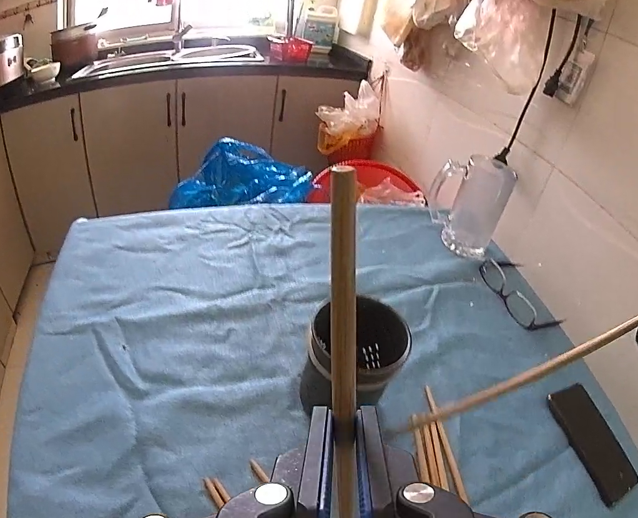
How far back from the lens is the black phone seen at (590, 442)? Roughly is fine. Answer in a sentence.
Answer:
It's about 0.32 m away.
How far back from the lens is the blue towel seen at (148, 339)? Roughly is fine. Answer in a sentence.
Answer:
It's about 0.38 m away.
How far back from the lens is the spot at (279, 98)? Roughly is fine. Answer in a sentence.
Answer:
It's about 1.36 m away.
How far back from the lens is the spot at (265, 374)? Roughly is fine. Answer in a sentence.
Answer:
It's about 0.37 m away.
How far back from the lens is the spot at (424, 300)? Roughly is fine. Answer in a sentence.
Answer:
It's about 0.49 m away.
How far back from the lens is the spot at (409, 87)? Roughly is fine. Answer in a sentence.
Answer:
It's about 1.10 m away.
